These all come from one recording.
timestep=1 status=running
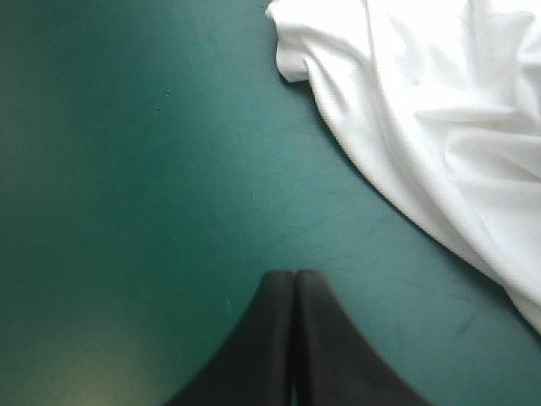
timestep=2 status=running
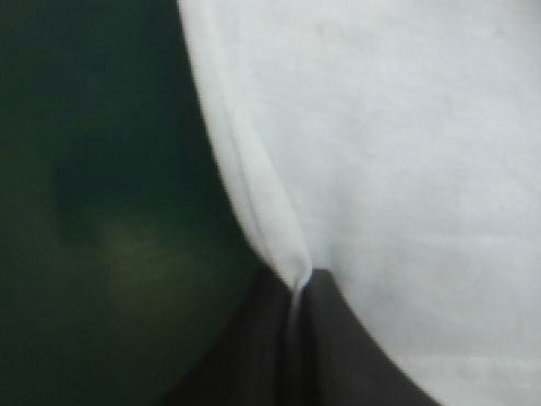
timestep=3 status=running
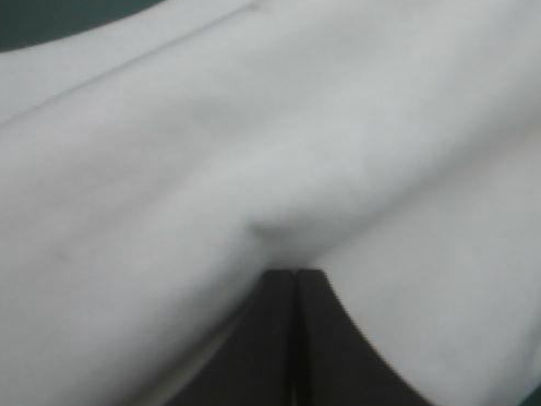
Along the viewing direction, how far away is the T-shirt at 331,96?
124 mm.
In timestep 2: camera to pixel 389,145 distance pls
110 mm.
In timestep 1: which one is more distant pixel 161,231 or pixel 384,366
Pixel 161,231.
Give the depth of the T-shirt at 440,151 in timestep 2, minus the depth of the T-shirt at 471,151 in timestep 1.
-228 mm.
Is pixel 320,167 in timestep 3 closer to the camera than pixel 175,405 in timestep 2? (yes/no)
No.
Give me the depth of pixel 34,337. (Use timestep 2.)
125 mm.
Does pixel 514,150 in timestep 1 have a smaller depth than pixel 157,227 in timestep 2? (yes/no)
No.
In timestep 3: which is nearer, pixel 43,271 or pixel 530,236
Pixel 43,271.
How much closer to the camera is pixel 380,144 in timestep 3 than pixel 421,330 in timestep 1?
199 mm.
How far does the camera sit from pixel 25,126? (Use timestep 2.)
107 mm.
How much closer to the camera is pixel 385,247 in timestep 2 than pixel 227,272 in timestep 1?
223 mm.
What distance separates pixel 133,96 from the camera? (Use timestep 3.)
114 mm.
